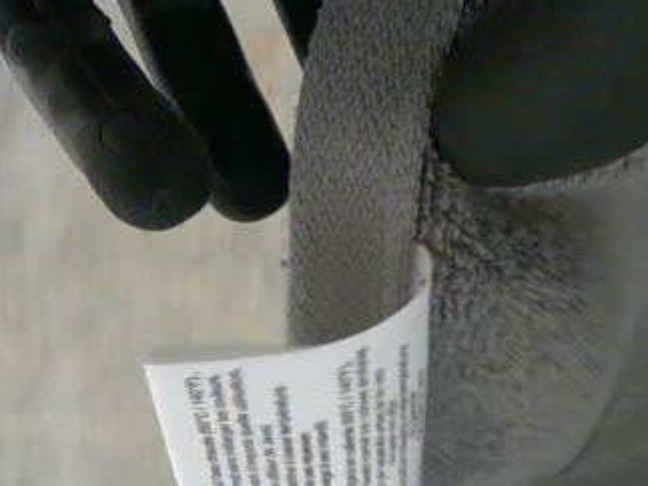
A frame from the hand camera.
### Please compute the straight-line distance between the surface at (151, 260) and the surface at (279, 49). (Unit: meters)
Around 0.195 meters, point to point.

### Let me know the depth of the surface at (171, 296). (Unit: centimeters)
Somewhere near 62.7 centimeters.

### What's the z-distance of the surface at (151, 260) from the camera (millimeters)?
627 millimeters.

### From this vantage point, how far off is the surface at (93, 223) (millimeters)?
The depth is 627 millimeters.

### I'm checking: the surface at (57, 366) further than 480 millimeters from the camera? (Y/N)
Y

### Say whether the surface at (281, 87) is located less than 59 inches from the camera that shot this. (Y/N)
Y

